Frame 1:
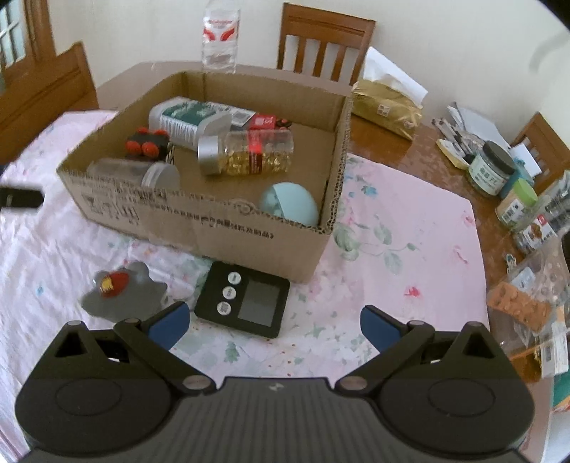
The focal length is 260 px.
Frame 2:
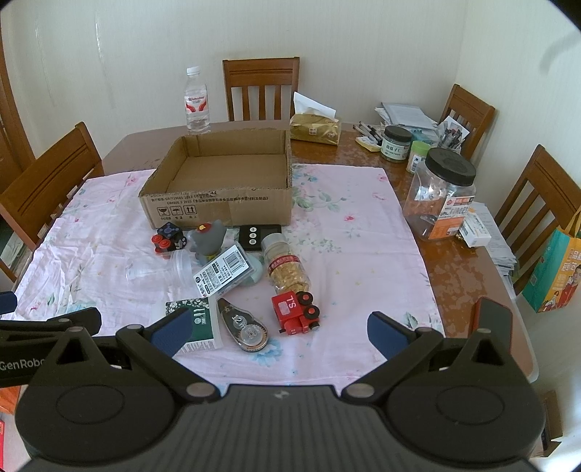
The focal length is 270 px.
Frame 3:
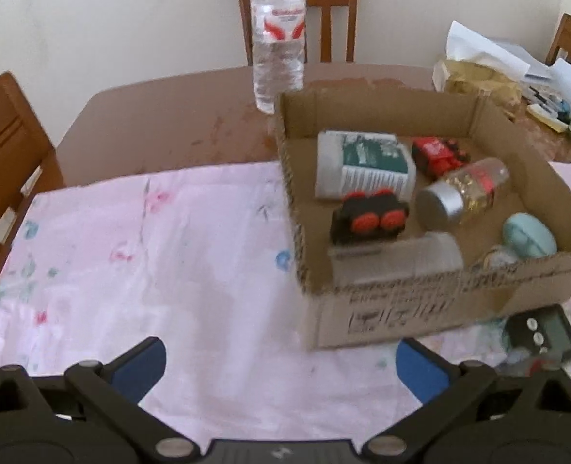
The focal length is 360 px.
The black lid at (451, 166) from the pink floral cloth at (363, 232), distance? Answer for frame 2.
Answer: Around 18.9 cm.
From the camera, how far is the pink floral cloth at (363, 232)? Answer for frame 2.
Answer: Around 44.6 cm.
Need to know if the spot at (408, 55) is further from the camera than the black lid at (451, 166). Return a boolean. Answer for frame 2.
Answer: True
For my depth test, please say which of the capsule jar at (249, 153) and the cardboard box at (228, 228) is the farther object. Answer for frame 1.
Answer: The capsule jar.
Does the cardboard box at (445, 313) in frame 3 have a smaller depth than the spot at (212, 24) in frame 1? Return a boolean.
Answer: True
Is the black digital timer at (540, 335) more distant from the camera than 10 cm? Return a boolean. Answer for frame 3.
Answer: True
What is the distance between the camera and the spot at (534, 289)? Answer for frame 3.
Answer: Around 21.8 cm.
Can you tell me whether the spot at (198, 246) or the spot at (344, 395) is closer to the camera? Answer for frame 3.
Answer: The spot at (344, 395).
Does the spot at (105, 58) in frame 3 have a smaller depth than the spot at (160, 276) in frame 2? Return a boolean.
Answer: False
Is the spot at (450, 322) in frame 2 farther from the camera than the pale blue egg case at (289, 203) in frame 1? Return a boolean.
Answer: True
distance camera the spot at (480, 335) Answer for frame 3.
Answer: Around 24.4 cm.
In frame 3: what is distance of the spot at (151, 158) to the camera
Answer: Around 40.7 cm.
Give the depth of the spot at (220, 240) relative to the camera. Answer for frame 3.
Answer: Around 31.0 cm.
